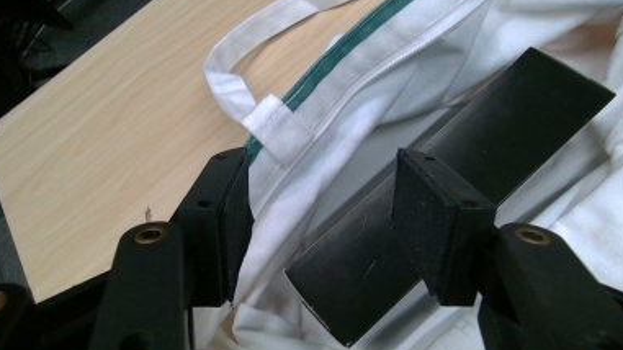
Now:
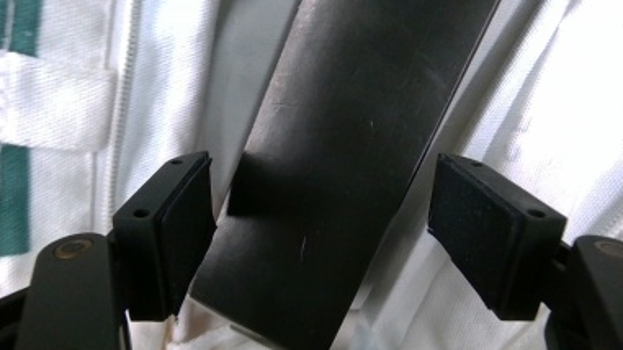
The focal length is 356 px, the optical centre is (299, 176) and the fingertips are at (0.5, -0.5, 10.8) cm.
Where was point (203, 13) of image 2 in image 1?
[363, 131]
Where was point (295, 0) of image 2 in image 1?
[413, 141]
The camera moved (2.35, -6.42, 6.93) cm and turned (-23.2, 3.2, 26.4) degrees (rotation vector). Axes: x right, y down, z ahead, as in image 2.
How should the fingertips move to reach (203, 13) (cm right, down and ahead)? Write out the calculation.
Same point in image 1: (363, 131)
Lens distortion: small
Corrected for the turn = (363, 131) rotated by (23.2, -3.2, -26.4) degrees = (285, -51)
Disparity in x = 285 - 203 = 82 px
Pixels from centre = 285 - 299 = -14 px
Depth = (focal length · move right - pixels from centre · move ahead) / disparity = (356 · 2.35 - (-14) · 6.93) / 82 = (836.6 - (-97.02)) / 82 = 933.62 / 82 = 11.4 cm
Right of the camera = (x - centre x) · depth / focal length = (203 - 299) · 11.4 / 356 = -3.1 cm
Down from the camera = (y - centre y) · depth / focal length = (13 - 176) · 11.4 / 356 = -5.2 cm
From the fingertips = (right, down, depth) - fingertips = (-3.1, -5.2, 11.4) - (0.5, -0.5, 10.8) = (-3.6, -4.7, 0.6) cm
If I closed now, would that point be between the fingertips? no
